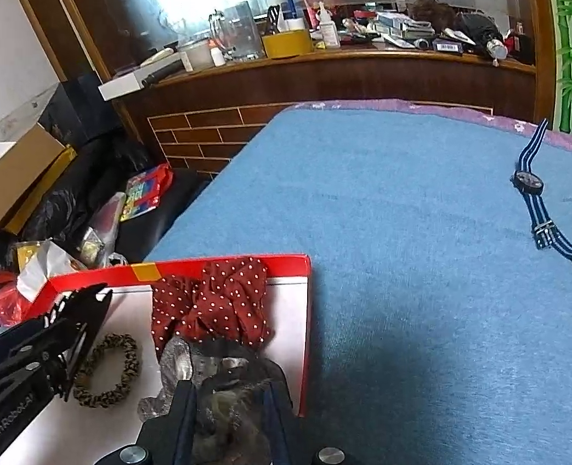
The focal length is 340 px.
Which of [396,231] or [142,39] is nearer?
[396,231]

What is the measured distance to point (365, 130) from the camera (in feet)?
1.552

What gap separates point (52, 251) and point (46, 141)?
0.361 metres

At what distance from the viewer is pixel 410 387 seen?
18.3 cm

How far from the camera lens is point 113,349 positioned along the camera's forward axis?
226 mm

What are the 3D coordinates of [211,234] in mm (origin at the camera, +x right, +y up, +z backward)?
(-76, -1, -343)

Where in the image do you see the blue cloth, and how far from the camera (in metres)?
(398, 254), 0.274 metres

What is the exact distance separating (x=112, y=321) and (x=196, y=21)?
1.022 m

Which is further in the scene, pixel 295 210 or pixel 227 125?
pixel 227 125

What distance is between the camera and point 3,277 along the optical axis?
0.663 meters

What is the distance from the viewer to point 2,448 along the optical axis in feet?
0.237

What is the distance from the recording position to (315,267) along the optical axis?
0.912ft

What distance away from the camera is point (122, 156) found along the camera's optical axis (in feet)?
3.388

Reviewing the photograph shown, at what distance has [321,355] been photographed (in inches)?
8.35

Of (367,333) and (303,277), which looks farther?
(303,277)

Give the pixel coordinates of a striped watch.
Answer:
(536, 199)

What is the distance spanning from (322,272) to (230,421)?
0.169 meters

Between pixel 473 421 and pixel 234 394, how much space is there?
147 mm

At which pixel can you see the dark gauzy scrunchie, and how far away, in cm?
[228, 452], 11.2 cm

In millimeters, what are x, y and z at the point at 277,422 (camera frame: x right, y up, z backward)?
(-1, -58, -92)
